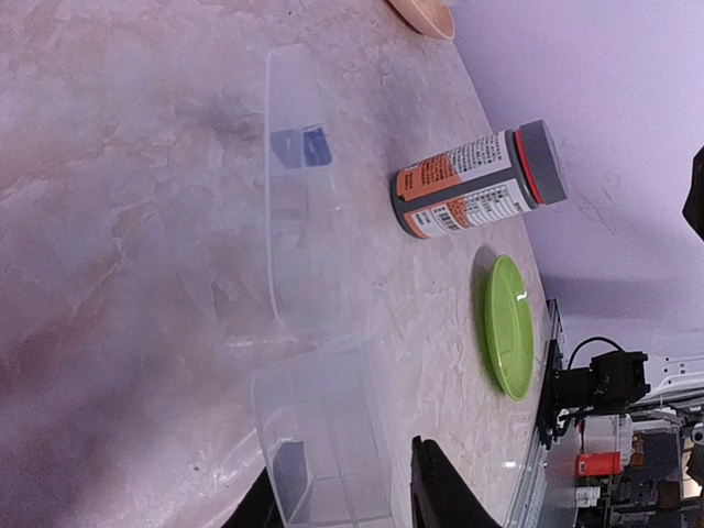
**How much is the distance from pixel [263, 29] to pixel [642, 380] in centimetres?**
58.0 centimeters

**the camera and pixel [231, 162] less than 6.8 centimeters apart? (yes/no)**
No

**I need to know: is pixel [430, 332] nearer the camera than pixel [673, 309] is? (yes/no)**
Yes

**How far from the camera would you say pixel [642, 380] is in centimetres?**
41.4 centimeters

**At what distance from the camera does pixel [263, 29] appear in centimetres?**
18.5 centimeters

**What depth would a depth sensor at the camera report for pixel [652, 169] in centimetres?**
50.4 centimeters

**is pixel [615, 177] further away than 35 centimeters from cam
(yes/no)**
Yes

